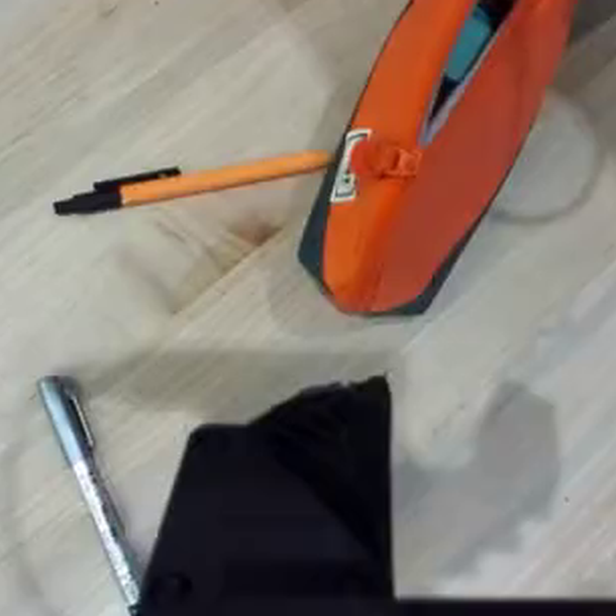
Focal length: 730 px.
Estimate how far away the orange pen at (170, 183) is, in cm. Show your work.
True size: about 14.3 cm
Endpoints: (56, 204), (330, 154)
Apparent size = sqrt((330 - 56)^2 + (204 - 154)^2) = 279 px
Distance from the camera = focal length * true size / apparent size = 730 * 14.3 / 279 = 37.4 cm
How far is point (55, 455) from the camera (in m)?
0.365
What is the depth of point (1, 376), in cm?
36.3
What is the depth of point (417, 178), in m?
0.321
